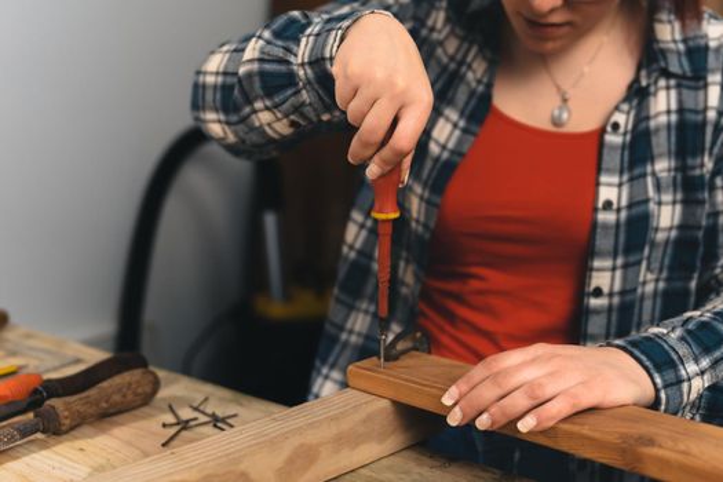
The screwdriver at (384, 245) or the red t-shirt at (510, 241), farther from camera?
(1) the screwdriver (2) the red t-shirt
2
